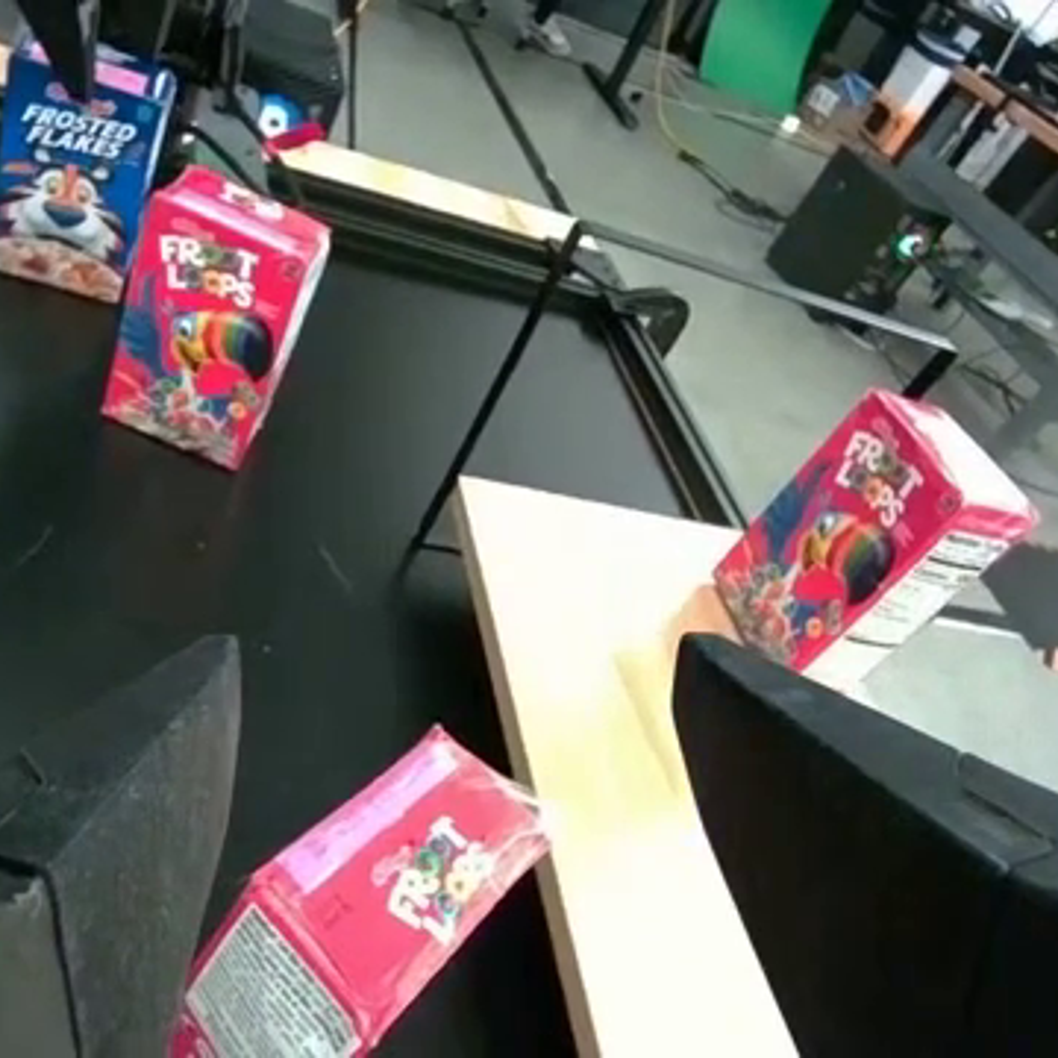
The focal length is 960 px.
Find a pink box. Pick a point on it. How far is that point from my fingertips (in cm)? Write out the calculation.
Where the fingertips would meet: pixel (485, 688), depth ~ 10.9 cm
Pink box: pixel (903, 512), depth ~ 38.3 cm
Forward = object depth - fingertip depth = 38.3 - 10.9 = 27.4 cm
Right of the fingertips ~ 19.5 cm
Down from the fingertips ~ -2.3 cm
Distance = sqrt(forward**2 + right**2 + down**2) = sqrt(27.4**2 + 19.5**2 + (-2.3)**2) = 33.7 cm
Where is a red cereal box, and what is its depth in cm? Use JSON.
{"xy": [230, 251], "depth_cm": 40.8}
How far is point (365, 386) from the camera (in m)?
0.575
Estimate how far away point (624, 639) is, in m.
0.423
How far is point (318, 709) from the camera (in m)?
0.392
